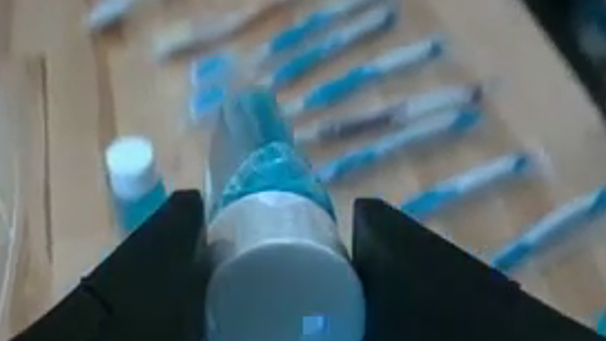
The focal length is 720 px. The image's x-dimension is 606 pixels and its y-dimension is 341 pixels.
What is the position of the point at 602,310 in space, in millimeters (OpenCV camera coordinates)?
(161, 75, 423)

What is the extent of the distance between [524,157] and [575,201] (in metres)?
0.040

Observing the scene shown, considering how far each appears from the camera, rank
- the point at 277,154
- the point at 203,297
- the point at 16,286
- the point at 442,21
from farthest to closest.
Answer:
the point at 442,21
the point at 16,286
the point at 277,154
the point at 203,297

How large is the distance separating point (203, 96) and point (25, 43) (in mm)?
140

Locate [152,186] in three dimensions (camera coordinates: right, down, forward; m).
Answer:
(-0.073, 0.007, 0.345)

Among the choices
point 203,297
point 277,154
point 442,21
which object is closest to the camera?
point 203,297

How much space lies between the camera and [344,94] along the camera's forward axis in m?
0.499

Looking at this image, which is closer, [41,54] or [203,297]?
[203,297]

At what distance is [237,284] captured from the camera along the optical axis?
8.9 centimetres

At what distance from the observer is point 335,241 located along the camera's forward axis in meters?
0.096

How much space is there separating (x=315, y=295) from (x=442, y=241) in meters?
0.017

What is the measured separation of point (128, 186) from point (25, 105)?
166mm

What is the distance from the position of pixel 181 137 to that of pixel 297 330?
37.8 centimetres

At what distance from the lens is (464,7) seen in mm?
572

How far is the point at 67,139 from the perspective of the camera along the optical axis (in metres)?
0.447

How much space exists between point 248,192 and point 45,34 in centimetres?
44.2

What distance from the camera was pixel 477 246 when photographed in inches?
17.21

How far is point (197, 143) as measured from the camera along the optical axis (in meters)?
0.457

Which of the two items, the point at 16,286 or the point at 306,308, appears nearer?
the point at 306,308

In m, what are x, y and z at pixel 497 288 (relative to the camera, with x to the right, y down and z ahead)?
(0.020, 0.012, 0.080)

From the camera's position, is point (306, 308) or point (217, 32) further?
point (217, 32)

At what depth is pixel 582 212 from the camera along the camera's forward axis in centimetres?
45.2

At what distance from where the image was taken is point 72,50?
0.494 metres
